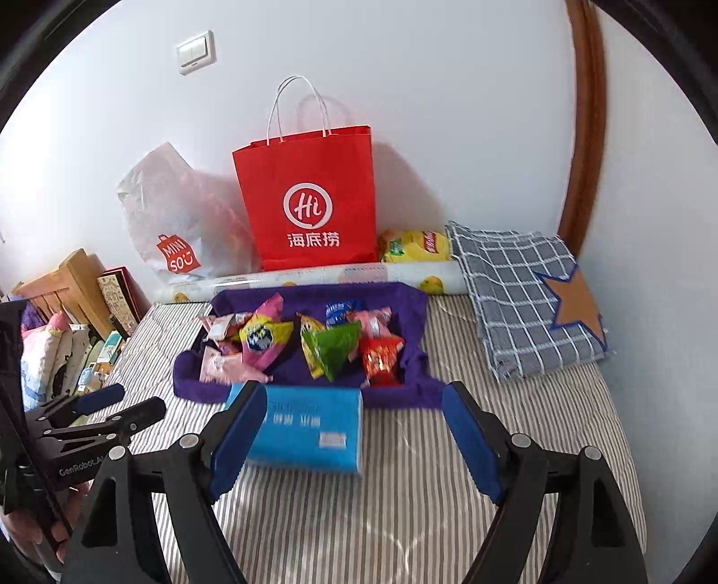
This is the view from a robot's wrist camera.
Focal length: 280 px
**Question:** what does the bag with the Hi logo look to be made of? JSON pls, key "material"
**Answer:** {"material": "paper"}

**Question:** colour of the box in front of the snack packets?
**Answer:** bright blue

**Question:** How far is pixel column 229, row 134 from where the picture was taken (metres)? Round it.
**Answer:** Approximately 0.43 metres.

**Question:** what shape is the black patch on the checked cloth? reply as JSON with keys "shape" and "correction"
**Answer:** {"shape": "star", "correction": "the patch is brown with a blue edge, not black"}

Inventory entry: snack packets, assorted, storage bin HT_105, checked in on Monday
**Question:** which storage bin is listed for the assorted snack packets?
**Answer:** The assorted snack packets are listed under storage bin HT_105.

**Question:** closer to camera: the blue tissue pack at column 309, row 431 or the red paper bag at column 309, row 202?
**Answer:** The blue tissue pack.

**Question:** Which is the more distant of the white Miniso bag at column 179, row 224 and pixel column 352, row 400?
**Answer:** The white Miniso bag at column 179, row 224.

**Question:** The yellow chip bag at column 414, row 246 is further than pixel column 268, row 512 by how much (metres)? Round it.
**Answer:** Approximately 0.29 metres.

